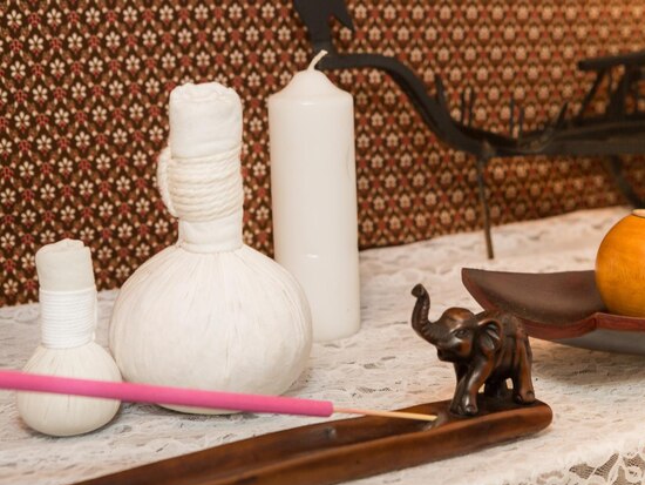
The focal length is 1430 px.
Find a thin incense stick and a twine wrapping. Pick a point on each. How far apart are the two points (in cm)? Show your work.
Thin incense stick: pixel (387, 413), depth ≈ 67.0 cm
Twine wrapping: pixel (201, 184), depth ≈ 71.6 cm
Difference across the image ≈ 14.3 cm
Depth difference = 71.6 - 67.0 = 4.6 cm
Total distance = √(difference across the image² + depth difference²) = √(14.3² + 4.6²) = 15.0 cm
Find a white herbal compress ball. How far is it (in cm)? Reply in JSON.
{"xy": [209, 271], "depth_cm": 72.5}
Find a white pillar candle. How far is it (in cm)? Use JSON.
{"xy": [317, 197], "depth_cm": 85.2}
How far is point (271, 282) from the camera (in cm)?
73.7
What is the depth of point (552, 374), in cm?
79.4
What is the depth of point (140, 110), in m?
0.991
